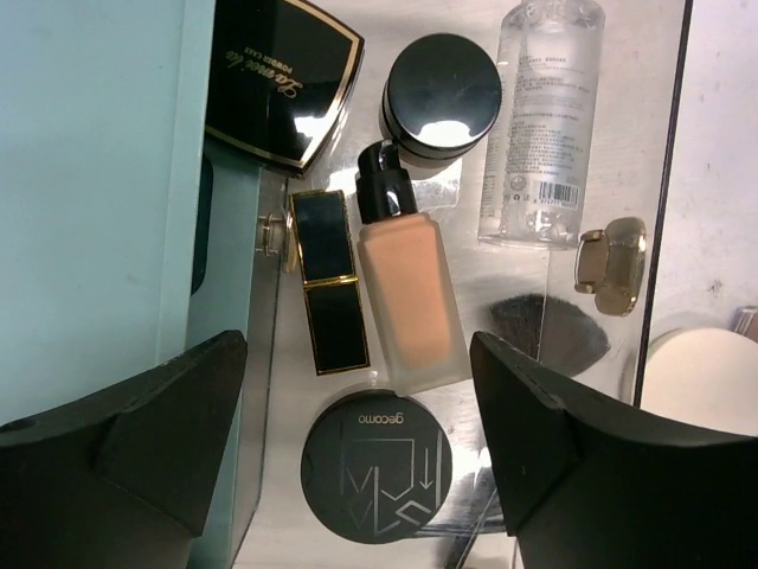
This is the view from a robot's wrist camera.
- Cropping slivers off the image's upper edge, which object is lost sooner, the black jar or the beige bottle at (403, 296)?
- The black jar
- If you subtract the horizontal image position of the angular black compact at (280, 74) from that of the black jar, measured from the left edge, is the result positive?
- Yes
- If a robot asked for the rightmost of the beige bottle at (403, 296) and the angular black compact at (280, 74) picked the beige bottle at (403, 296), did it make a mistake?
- No
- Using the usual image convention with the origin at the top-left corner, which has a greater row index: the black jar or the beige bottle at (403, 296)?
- The beige bottle
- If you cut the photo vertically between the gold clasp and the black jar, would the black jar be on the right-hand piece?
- No
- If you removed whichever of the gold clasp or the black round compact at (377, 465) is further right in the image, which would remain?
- The black round compact
